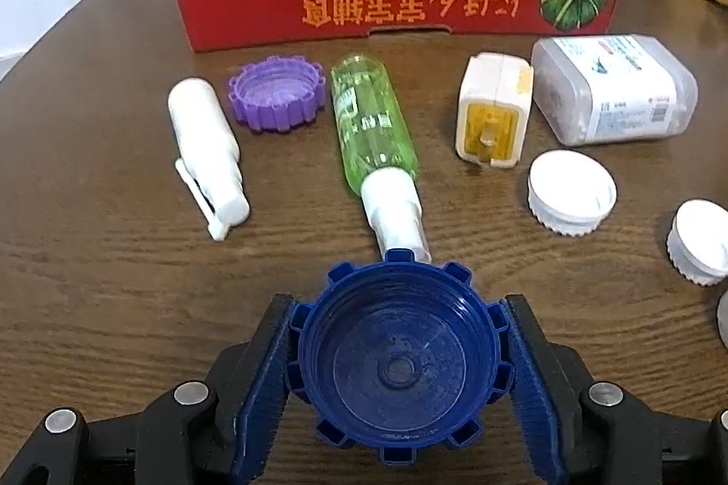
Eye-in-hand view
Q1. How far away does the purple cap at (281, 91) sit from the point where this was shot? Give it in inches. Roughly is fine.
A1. 10 inches

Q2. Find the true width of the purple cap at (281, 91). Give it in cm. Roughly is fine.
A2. 5 centimeters

